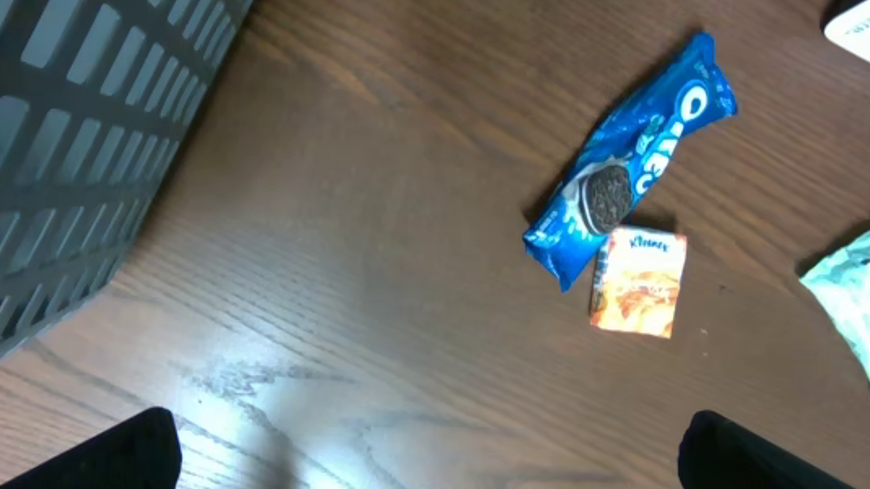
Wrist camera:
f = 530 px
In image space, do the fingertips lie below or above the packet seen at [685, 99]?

Below.

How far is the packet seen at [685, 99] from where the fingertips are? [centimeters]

32.3 centimeters.

